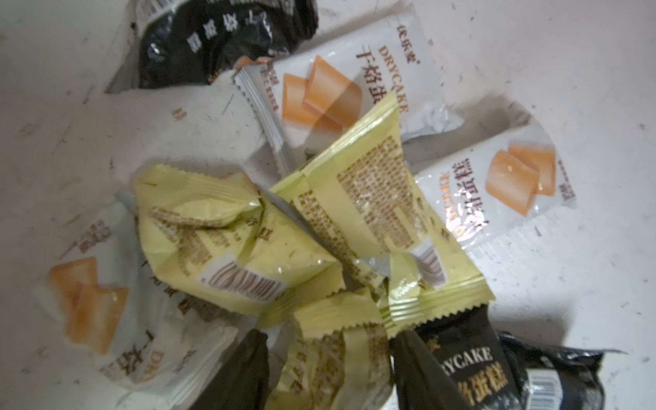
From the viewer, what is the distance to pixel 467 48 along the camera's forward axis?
118 millimetres

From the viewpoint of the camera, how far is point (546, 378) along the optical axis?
0.113 meters

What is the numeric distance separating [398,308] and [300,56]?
0.103 m

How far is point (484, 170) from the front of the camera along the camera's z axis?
106 millimetres

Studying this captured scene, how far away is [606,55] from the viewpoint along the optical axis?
0.407ft

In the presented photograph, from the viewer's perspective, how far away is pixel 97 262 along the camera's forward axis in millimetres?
91

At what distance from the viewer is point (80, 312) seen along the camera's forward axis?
0.092 meters

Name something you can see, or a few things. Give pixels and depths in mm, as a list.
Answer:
- cookies (364, 207): 89 mm

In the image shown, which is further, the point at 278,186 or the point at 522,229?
the point at 522,229

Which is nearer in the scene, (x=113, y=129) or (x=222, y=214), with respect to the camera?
(x=222, y=214)

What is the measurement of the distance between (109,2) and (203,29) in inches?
2.16

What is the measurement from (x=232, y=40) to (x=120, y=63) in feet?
0.172

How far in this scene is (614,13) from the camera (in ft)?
0.404

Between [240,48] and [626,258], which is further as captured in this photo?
[626,258]

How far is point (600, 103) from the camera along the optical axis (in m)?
0.125

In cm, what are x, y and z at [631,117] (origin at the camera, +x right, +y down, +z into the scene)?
(15.5, -4.2, 12.7)

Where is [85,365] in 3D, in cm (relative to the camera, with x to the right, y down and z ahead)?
(-10.4, 6.4, 11.6)

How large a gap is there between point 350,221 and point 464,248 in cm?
5.6
